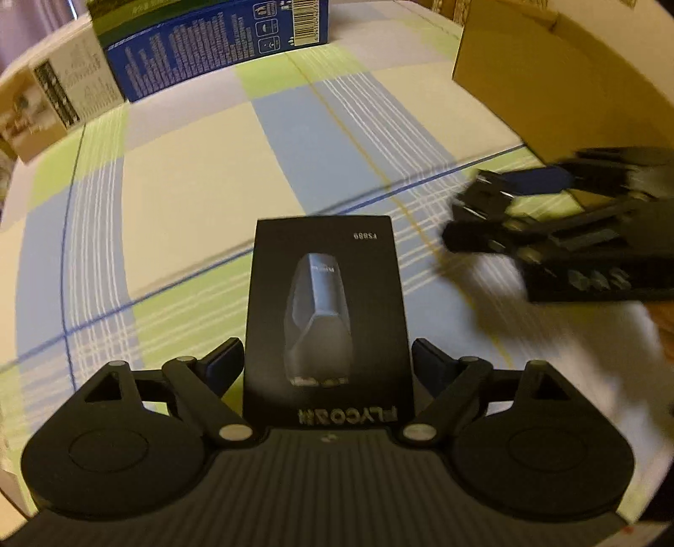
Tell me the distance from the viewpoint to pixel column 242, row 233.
0.222 meters

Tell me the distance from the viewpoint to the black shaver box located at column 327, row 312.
0.136 meters

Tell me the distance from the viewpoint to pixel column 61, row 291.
0.197 meters

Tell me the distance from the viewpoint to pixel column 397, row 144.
0.265 meters

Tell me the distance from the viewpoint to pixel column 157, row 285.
0.203 meters

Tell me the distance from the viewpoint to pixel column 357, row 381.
0.129 meters

